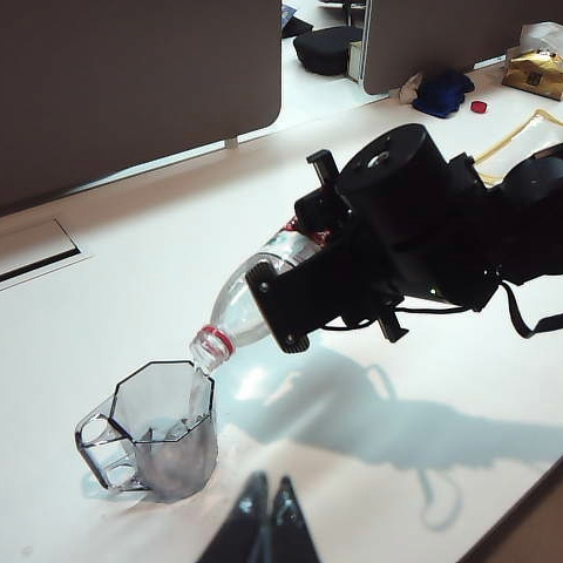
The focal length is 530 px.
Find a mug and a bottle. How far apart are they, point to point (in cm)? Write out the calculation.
Mug: at (169, 458), depth ≈ 41.5 cm
Bottle: at (237, 325), depth ≈ 41.6 cm
Difference in the image plane ≈ 11.5 cm
Depth difference = 41.6 - 41.5 = 0.1 cm
Straight-line distance = √(difference in the image plane² + depth difference²) = √(11.5² + 0.1²) = 11.5 cm
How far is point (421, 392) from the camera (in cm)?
56.8
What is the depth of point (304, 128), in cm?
100.4
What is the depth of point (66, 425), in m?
0.514
